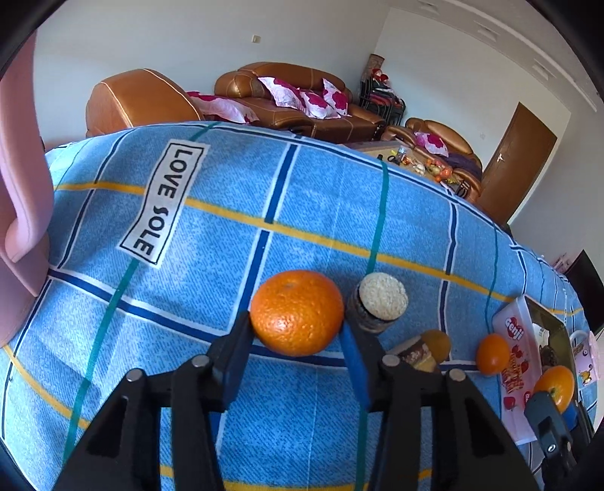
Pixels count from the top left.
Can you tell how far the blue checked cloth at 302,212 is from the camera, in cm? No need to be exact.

I'd say 16 centimetres.

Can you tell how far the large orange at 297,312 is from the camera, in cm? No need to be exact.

I'd say 10 centimetres.

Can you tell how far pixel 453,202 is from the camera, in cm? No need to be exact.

I'd say 18 centimetres.

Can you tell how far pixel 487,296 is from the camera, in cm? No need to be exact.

I'd say 18 centimetres.

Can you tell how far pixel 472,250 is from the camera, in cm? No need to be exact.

I'd say 18 centimetres.

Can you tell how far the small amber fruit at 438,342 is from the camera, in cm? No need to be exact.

I'd say 12 centimetres.

